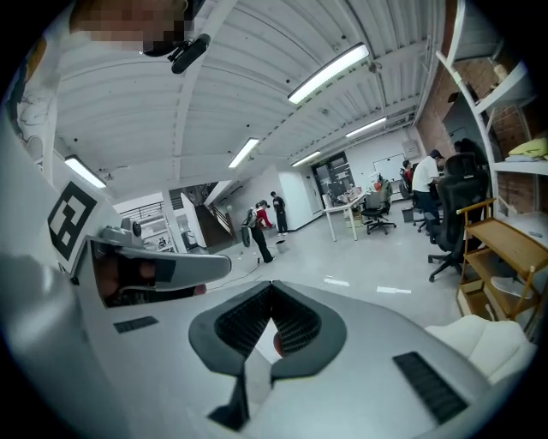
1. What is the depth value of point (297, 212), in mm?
about 4939 millimeters
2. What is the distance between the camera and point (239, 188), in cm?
about 560.1 centimeters
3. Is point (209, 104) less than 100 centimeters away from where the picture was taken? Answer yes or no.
no
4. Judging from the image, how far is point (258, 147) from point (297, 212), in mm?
about 2751 millimeters
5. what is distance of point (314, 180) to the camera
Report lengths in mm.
about 5658 millimeters
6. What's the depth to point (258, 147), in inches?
about 128.0 inches
